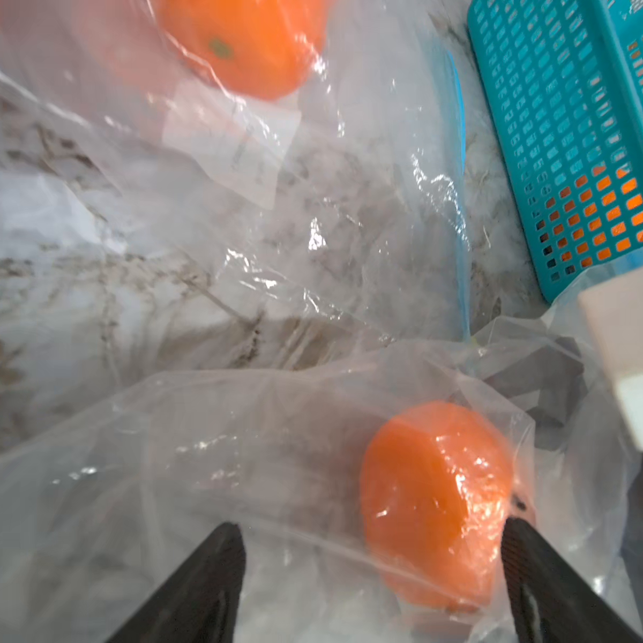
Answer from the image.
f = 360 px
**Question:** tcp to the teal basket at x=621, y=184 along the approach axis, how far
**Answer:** 0.186 metres

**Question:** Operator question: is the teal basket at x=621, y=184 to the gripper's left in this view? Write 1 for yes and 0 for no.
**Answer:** 0

